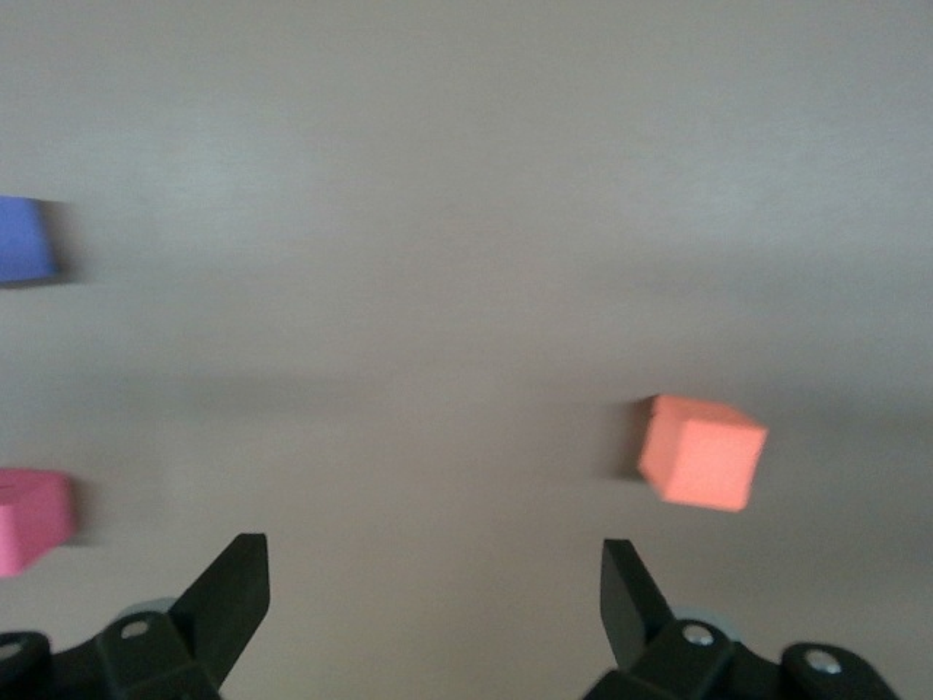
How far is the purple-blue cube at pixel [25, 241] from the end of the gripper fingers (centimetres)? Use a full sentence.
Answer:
The Euclidean distance from the gripper fingertips to the purple-blue cube at pixel [25, 241] is 43.2 cm.
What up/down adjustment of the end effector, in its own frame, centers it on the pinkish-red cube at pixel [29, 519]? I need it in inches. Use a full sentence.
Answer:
In the gripper's frame, the vertical correction needed to align with the pinkish-red cube at pixel [29, 519] is 3.5 in down.
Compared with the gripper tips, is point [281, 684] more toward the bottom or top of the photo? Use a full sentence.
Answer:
Point [281, 684] is nearer the bottom of the photo than the gripper tips.
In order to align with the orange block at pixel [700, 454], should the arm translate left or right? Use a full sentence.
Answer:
Relative to my fingers, the orange block at pixel [700, 454] is on my right.
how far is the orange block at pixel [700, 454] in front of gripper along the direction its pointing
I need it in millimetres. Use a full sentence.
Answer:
The remaining forward travel before the fingers are even with the orange block at pixel [700, 454] is 232 mm.
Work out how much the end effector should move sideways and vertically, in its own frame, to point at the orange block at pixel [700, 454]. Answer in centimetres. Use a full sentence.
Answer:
To line the gripper up with the orange block at pixel [700, 454] in its own frame, it should move 17.2 cm to the right and 2.7 cm down.
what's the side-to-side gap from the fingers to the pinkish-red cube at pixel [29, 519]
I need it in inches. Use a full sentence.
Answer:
With respect to the gripper tips, the lateral displacement of the pinkish-red cube at pixel [29, 519] is 13.1 in to the left.
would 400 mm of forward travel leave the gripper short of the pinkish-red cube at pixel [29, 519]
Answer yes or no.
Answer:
No
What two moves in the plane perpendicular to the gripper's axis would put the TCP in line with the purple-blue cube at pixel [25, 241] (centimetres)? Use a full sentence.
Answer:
The in-plane displacement from the gripper axis to the purple-blue cube at pixel [25, 241] amounts to 32.0 cm to the left and 12.5 cm up.
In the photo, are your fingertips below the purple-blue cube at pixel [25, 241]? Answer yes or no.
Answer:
Yes.
